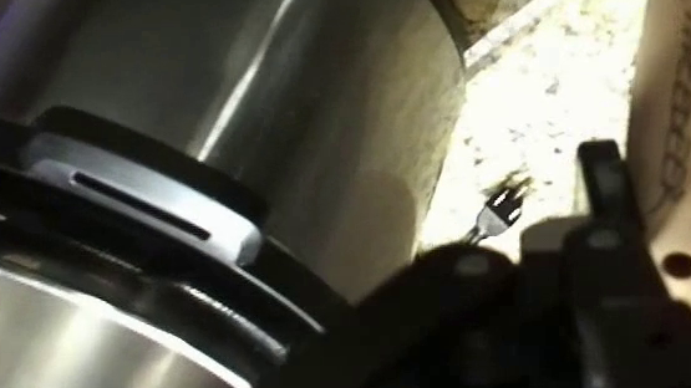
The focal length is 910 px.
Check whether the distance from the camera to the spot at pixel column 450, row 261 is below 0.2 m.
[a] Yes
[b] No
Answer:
a
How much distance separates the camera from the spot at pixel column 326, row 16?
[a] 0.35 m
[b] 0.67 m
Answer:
a
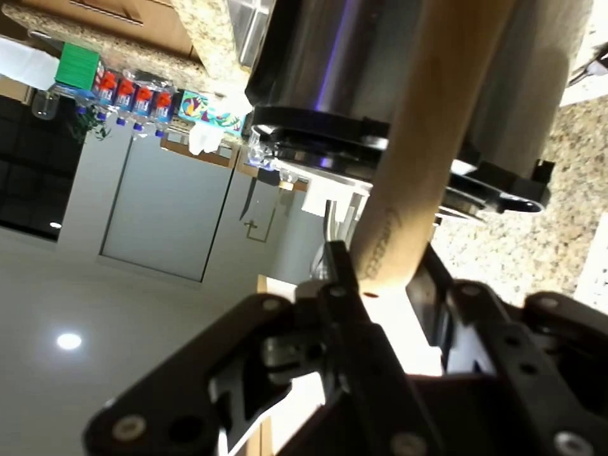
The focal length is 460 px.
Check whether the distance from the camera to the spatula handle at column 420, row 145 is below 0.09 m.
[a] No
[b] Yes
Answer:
a
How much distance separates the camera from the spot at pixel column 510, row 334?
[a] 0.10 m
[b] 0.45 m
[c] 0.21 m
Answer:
a
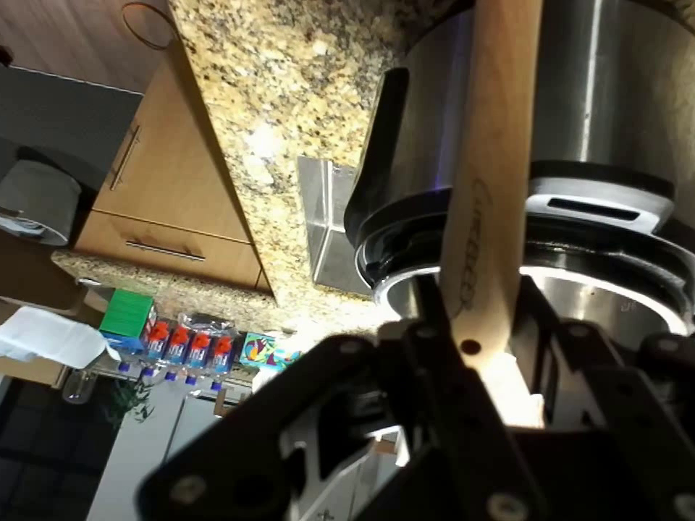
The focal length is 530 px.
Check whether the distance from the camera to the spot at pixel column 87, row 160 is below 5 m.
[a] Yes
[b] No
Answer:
a
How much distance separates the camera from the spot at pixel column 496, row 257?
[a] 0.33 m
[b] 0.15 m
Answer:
b
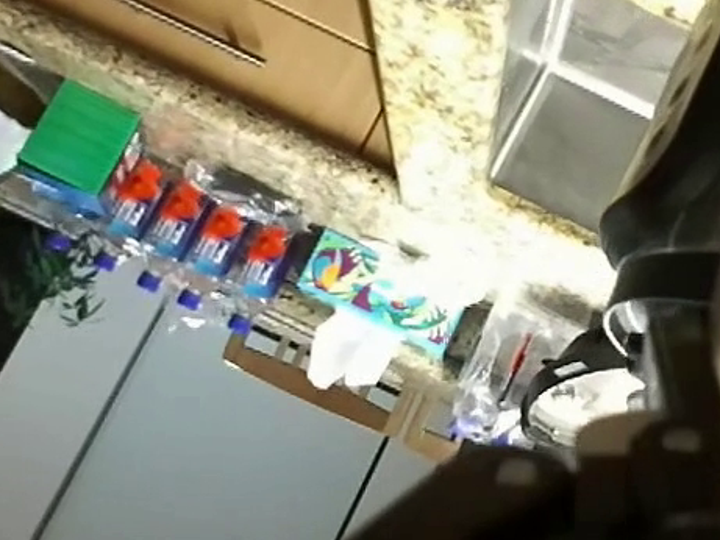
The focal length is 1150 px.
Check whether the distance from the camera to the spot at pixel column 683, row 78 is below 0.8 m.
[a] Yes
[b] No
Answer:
a
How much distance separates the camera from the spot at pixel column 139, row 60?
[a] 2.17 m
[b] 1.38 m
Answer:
b
